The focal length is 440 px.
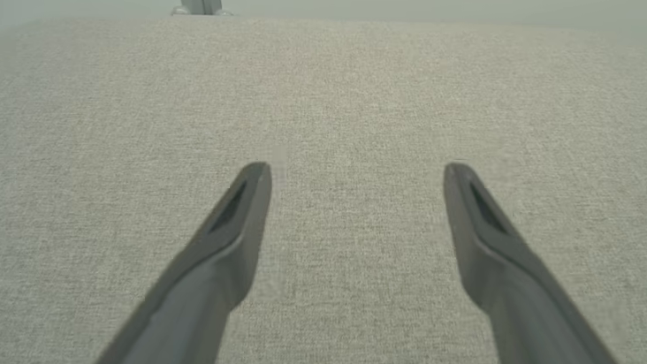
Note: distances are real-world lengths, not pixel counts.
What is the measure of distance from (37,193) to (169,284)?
222mm

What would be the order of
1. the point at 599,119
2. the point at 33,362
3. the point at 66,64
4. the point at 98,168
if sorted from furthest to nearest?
the point at 66,64, the point at 599,119, the point at 98,168, the point at 33,362

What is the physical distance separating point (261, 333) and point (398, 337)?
2.45 inches

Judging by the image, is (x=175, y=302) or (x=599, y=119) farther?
(x=599, y=119)

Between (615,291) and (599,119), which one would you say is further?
(599,119)

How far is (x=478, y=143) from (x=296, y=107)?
12.7cm

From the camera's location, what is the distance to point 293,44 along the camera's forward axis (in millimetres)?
382

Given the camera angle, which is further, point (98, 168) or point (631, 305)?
point (98, 168)

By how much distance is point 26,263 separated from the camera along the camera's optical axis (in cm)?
22.2

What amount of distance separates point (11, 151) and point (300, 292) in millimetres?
210

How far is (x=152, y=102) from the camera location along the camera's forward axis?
0.31 meters

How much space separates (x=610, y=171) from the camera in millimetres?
265

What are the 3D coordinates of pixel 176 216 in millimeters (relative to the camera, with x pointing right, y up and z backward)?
(-79, -18, -239)

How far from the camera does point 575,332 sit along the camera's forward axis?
0.06 meters

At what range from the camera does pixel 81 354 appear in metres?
0.20

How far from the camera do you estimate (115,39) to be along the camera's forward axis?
0.39 metres

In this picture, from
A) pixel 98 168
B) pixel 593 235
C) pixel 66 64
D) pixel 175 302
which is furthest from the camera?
pixel 66 64

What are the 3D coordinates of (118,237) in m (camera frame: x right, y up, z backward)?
(-0.106, -0.029, -0.231)

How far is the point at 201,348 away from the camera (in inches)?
2.90

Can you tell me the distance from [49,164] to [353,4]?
0.56 m

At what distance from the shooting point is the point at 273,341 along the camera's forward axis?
19.8 centimetres

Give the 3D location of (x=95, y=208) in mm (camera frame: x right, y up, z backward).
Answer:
(-126, -15, -243)

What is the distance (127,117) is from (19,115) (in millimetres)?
80
